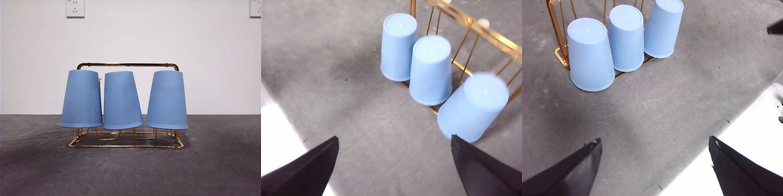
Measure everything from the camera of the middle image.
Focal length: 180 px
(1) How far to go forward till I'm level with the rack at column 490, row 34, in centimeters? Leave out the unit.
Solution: 17.6
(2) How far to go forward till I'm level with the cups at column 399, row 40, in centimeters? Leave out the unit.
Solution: 20.5
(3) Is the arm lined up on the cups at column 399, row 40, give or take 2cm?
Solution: Nope
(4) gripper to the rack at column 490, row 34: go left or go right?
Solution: right
